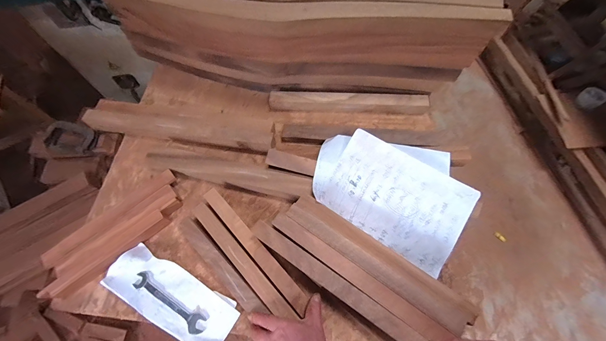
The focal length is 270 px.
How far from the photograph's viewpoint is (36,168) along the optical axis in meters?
1.43

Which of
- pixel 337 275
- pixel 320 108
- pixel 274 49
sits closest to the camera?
pixel 337 275

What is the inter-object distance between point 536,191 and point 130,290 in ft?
5.54

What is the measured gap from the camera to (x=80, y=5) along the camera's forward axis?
3.646 ft

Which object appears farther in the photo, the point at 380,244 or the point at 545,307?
the point at 545,307

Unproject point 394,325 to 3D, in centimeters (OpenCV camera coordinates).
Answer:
(15.1, 25.7, 44.1)

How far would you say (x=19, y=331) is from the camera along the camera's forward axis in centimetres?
115.4

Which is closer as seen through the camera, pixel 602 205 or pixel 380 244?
pixel 380 244

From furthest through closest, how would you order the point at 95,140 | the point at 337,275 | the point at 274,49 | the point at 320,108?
the point at 95,140, the point at 320,108, the point at 274,49, the point at 337,275

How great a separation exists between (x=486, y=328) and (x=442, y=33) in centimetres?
119.8

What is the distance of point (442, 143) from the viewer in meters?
1.53

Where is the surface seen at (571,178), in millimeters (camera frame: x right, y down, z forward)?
(1233, 36, 1223)

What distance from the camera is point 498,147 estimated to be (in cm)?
144.5

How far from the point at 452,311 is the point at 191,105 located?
0.79 meters

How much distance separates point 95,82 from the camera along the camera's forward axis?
4.853 ft

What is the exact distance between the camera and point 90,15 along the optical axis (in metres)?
1.15

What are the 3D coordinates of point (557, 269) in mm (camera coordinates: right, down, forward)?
(1112, 433, 1164)

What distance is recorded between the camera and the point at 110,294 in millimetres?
574

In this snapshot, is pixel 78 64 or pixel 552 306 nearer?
pixel 552 306

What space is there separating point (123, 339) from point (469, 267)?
1.56m

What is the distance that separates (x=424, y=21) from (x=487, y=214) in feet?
3.74

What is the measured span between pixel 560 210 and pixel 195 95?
1.64 metres

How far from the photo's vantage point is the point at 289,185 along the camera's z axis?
0.61 metres
